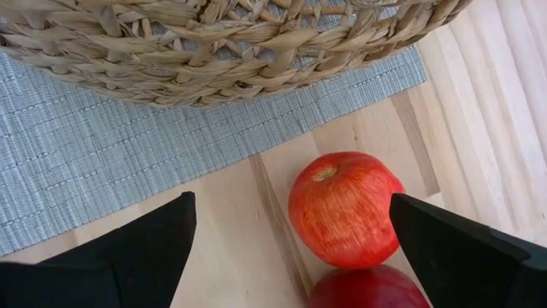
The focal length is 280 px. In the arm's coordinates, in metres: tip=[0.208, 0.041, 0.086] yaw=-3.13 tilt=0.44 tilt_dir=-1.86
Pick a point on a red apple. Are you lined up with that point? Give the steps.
Red apple: pixel (344, 187)
Where the gripper would land: (266, 187)
Gap right in the picture: about 0.036 m
Gap up in the picture: about 0.004 m
Picture right, in the arm's axes = (cos(yaw), sin(yaw)) = (cos(-3.13), sin(-3.13)) = (-1.000, -0.012)
Picture up, in the arm's axes = (-sin(yaw), cos(yaw)) = (0.012, -1.000)
Move = gap right * picture right + gap up * picture up = 0.036 * (-1.000, -0.012) + 0.004 * (0.012, -1.000) = (-0.036, -0.004) m
Goal = tip + move = (0.208, 0.041) + (-0.036, -0.004) = (0.172, 0.037) m
Distance to move = sqrt((-0.036)^2 + (-0.004)^2) = 0.036 m
Lined up (within 0.02 m)? 0.036 >= 0.02, so no
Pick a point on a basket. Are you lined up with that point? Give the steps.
Basket: pixel (167, 52)
Where the gripper would land: (266, 187)
Gap right in the picture: about -0.048 m
Gap up in the picture: about 0.052 m
Picture right, in the arm's axes = (cos(yaw), sin(yaw)) = (cos(-3.13), sin(-3.13)) = (-1.000, -0.012)
Picture up, in the arm's axes = (-sin(yaw), cos(yaw)) = (0.012, -1.000)
Move = gap right * picture right + gap up * picture up = -0.048 * (-1.000, -0.012) + 0.052 * (0.012, -1.000) = (0.049, -0.051) m
Goal = tip + move = (0.208, 0.041) + (0.049, -0.051) = (0.257, -0.010) m
Distance to move = sqrt(0.049^2 + (-0.051)^2) = 0.071 m
Lined up (within 0.02 m)? 0.071 >= 0.02, so no
